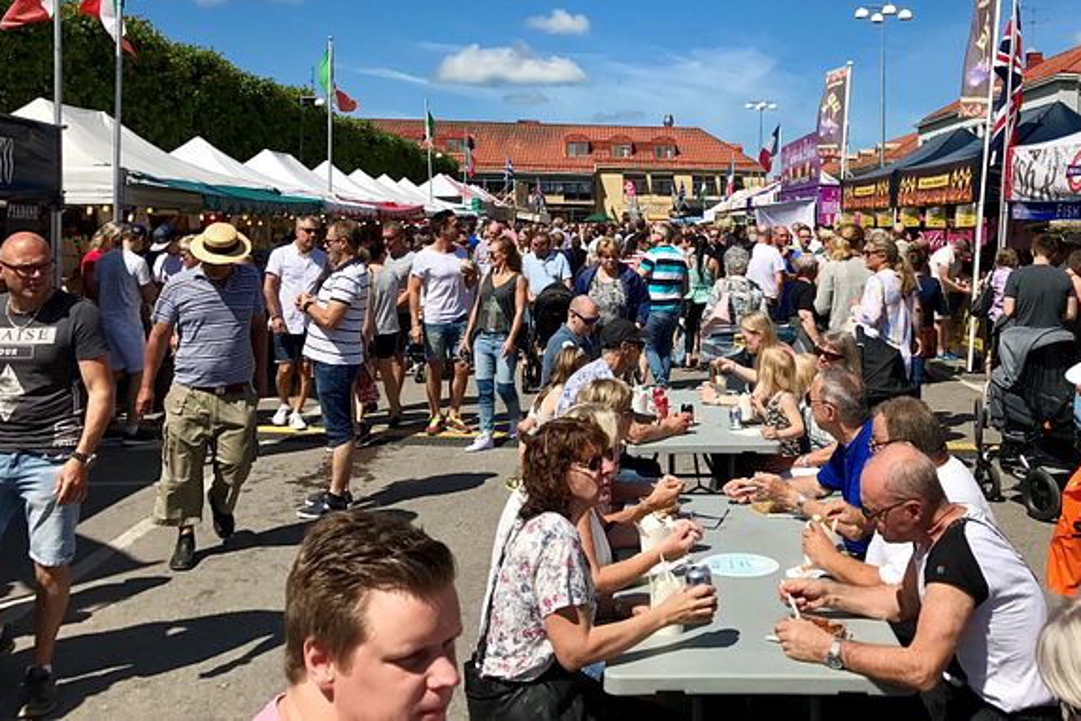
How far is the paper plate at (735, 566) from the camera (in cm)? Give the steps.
Endpoints: (701, 563), (779, 563)
Real size ~ 29.1 cm
Size in pixels = 779 - 701 = 78 px
Focal length ~ 950 px
Distance = focal length * real size / size in pixels = 950 * 29.1 / 78 = 354.4 cm
